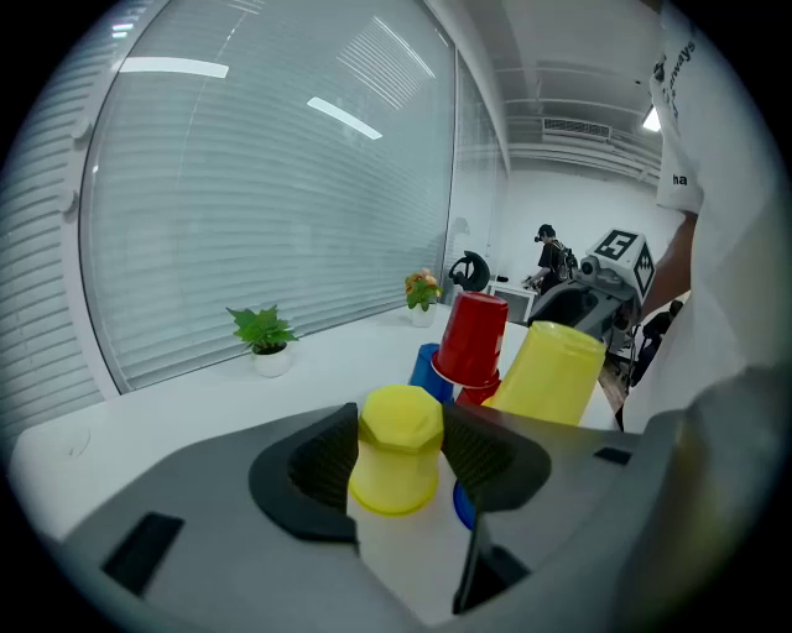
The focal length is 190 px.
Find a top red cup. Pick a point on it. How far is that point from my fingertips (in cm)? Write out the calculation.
Where the fingertips would meet: pixel (409, 399), depth ≈ 11.0 cm
Top red cup: pixel (473, 336), depth ≈ 14.9 cm
Forward = object depth − fingertip depth = 14.9 − 11.0 = 3.9 cm
Right of the fingertips ≈ 5.6 cm
Down from the fingertips ≈ -3.4 cm
Straight-line distance = √(forward² + right² + down²) = √(3.9² + 5.6² + (-3.4)²) = 7.6 cm
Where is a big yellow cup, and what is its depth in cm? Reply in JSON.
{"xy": [552, 370], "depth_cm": 7.9}
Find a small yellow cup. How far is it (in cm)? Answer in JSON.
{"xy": [397, 446], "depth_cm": 8.2}
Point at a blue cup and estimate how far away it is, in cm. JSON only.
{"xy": [426, 367], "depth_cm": 21.7}
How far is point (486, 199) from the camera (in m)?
1.275
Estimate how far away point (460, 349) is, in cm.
15.6
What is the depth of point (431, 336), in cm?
46.6
